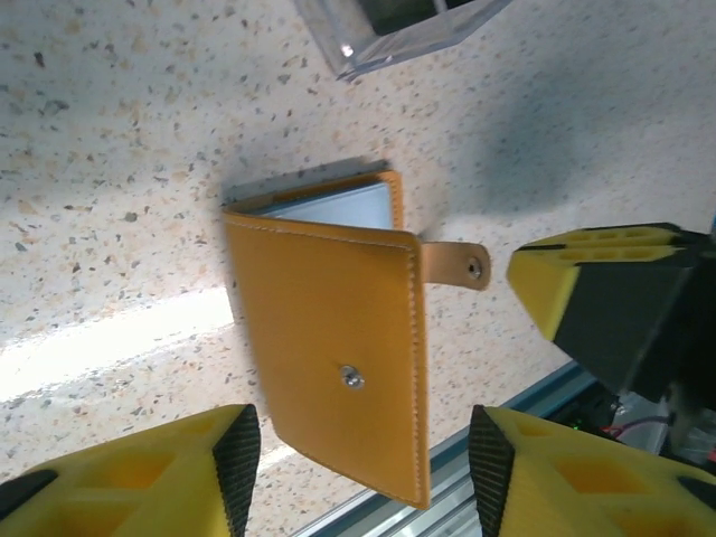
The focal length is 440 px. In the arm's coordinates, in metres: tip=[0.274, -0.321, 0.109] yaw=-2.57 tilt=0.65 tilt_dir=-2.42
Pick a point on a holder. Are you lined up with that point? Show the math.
Holder: at (336, 358)
Spot straight below the gripper: (214, 283)
Gap right in the image ≈ 0.022 m
Gap up in the image ≈ -0.015 m
Image right, in the arm's axes = (cos(yaw), sin(yaw)) = (cos(-2.57), sin(-2.57)) = (-0.841, -0.541)
Image up, in the arm's axes = (-sin(yaw), cos(yaw)) = (0.541, -0.841)
Move = gap right * image right + gap up * image up = 0.022 * (-0.841, -0.541) + (-0.015) * (0.541, -0.841) = (-0.027, 0.001) m
New position = tip + move = (0.274, -0.321) + (-0.027, 0.001) = (0.247, -0.320) m
Length of the move = sqrt((-0.027)^2 + 0.001^2) = 0.027 m
Lined up (within 0.02 m)? 0.027 >= 0.02, so no
